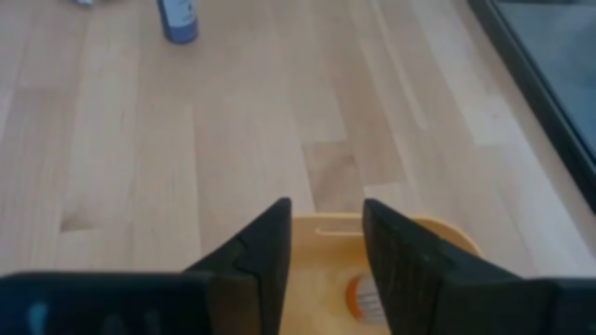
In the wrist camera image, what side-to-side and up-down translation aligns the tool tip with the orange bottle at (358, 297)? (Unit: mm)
33 right and 107 down
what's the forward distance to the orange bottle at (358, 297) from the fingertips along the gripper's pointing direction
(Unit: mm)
74
